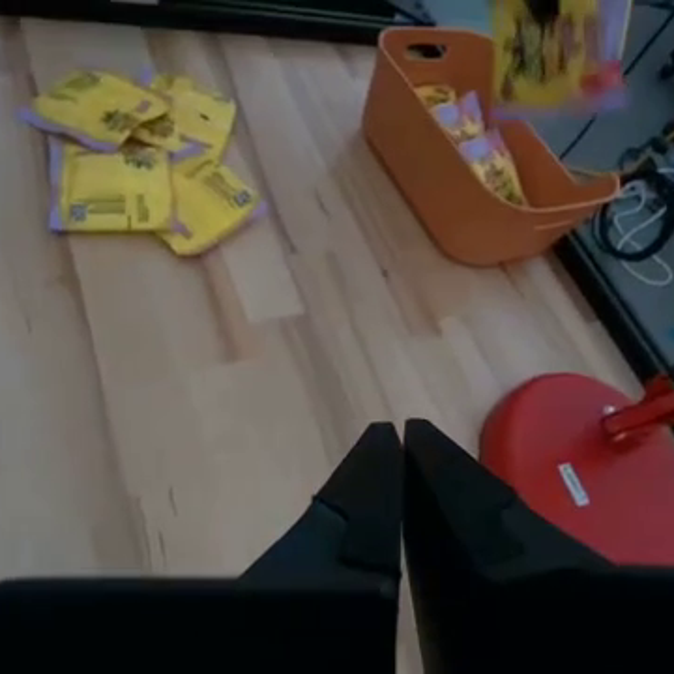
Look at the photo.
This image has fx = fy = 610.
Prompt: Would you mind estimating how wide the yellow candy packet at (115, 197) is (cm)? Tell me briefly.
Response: Maybe 7.3 centimetres.

